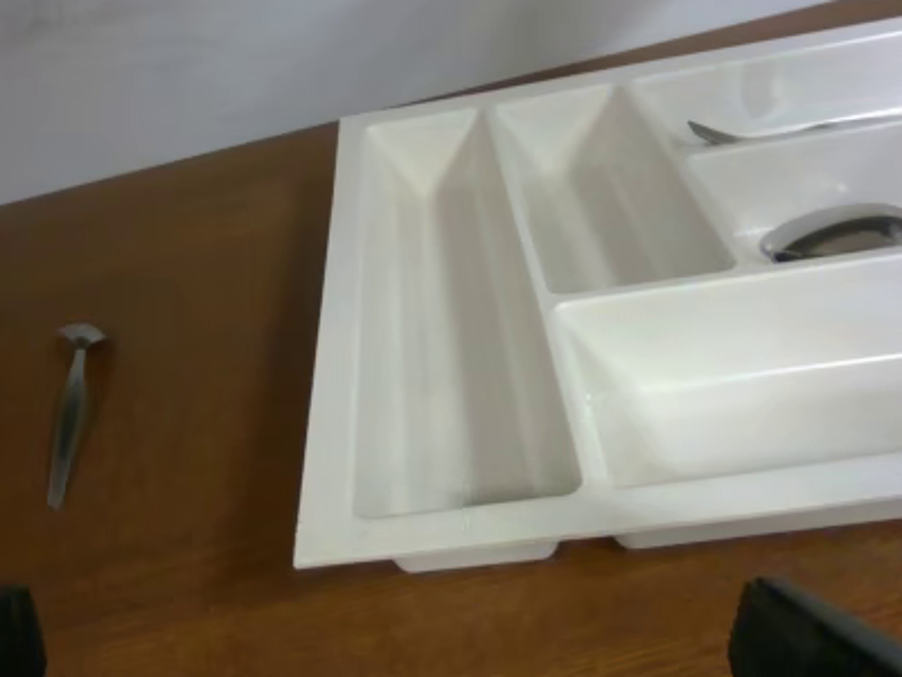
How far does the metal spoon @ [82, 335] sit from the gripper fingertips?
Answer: about 36.3 cm
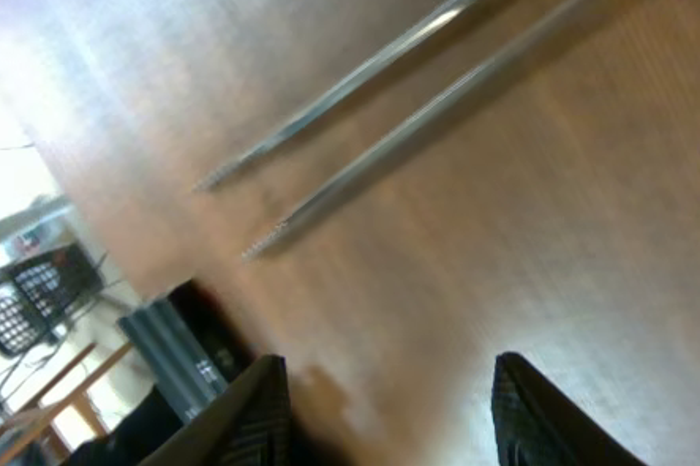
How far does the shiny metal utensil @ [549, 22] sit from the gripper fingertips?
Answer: about 12.6 cm
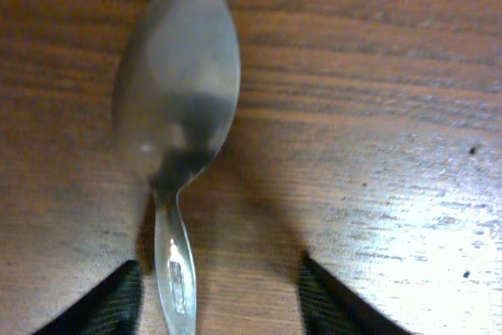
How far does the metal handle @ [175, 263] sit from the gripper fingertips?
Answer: about 1.7 cm
